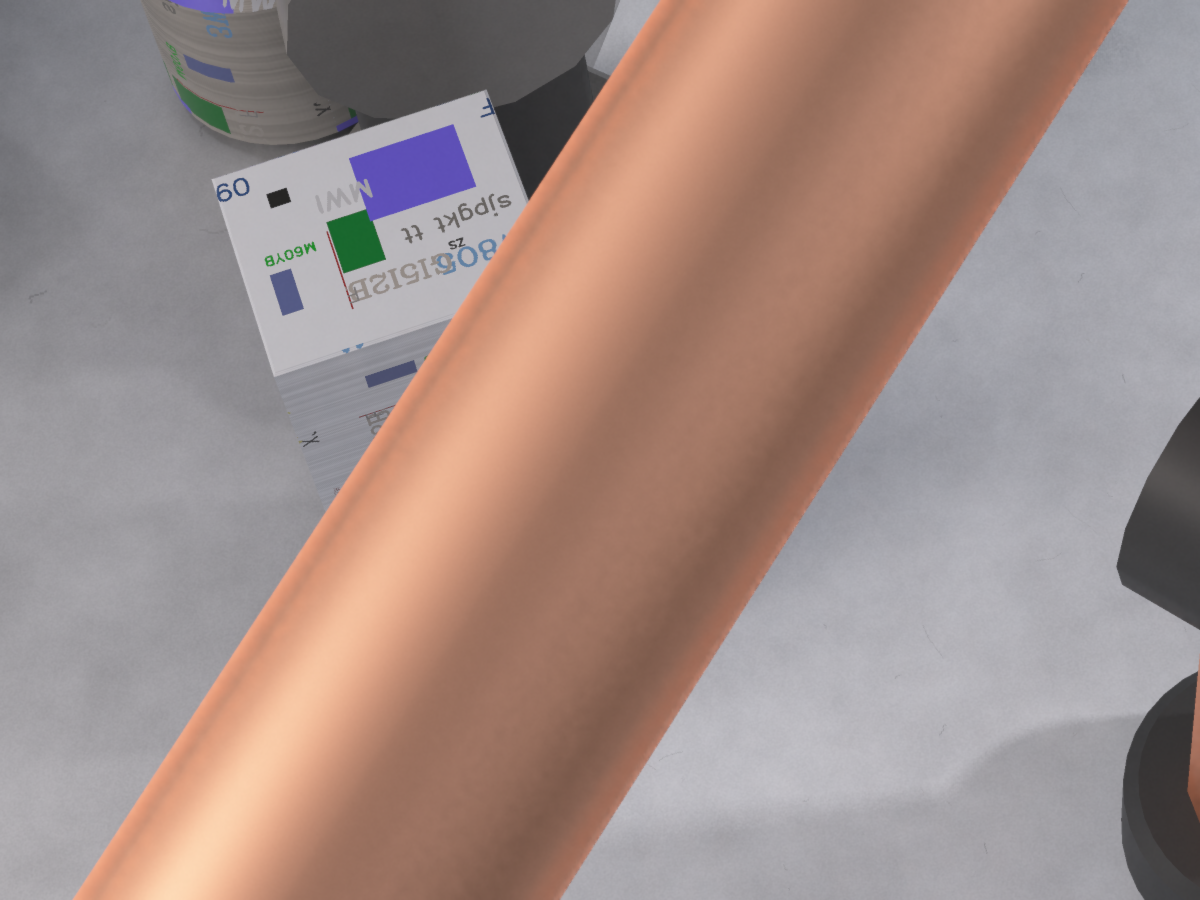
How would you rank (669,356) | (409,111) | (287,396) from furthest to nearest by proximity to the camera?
(409,111)
(287,396)
(669,356)

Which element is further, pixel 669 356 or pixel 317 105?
pixel 317 105

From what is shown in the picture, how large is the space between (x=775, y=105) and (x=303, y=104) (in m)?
0.695

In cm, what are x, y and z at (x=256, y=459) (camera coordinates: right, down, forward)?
(-10.7, 0.3, 102.8)

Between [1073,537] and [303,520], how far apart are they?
9.19 inches

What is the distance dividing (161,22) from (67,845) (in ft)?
0.862

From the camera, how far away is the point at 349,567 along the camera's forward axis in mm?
381

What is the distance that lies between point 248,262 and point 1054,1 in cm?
45.2

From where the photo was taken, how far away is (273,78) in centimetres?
105.0

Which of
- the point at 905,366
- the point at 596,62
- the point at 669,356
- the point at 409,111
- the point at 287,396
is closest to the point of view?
the point at 669,356

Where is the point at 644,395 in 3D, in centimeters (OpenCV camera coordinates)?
(0.5, -0.6, 37.7)

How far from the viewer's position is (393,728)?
0.371 metres

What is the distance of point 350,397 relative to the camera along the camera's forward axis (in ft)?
2.690

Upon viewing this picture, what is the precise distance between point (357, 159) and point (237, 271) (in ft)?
0.787

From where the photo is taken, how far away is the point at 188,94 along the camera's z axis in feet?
3.536

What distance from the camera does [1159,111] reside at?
1054 mm

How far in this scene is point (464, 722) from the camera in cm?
37.2

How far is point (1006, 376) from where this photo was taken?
1011 millimetres

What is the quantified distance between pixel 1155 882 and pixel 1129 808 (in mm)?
21

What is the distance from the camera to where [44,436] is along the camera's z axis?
104.1 cm

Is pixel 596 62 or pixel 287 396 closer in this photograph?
pixel 287 396

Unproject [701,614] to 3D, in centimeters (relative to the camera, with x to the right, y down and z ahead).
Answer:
(1.2, 1.9, 38.5)
